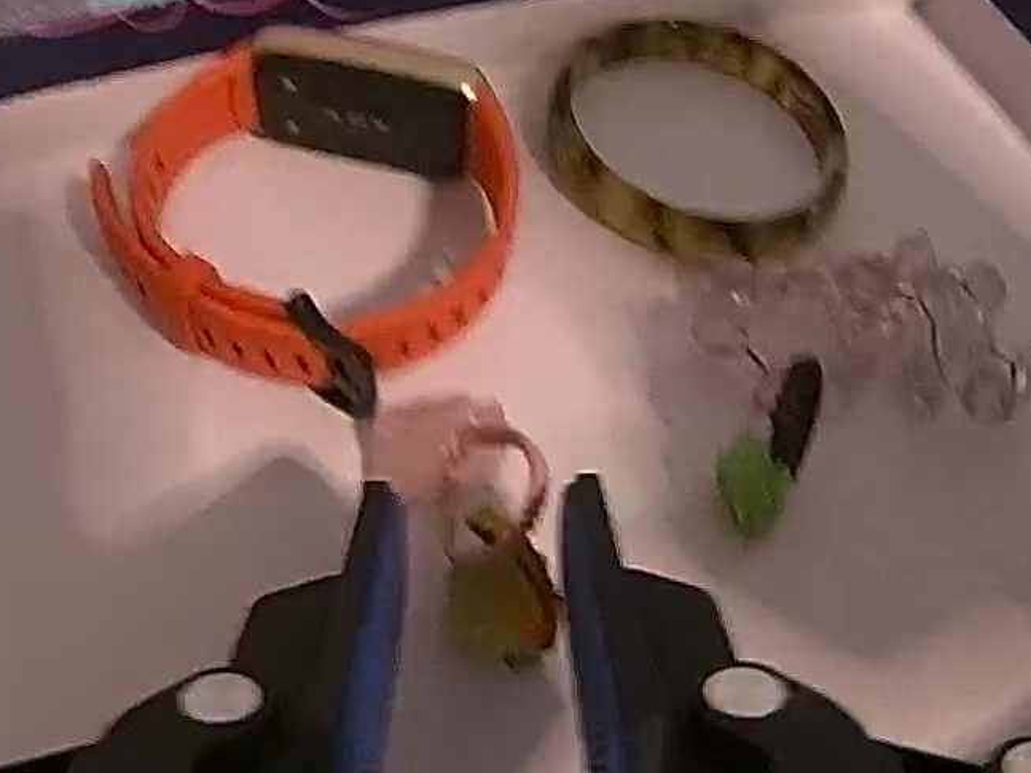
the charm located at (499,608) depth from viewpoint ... 12.9 cm
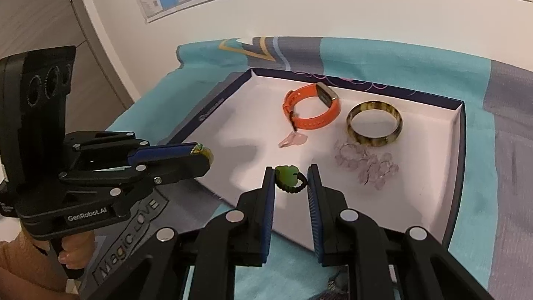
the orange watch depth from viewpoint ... 28.1 cm
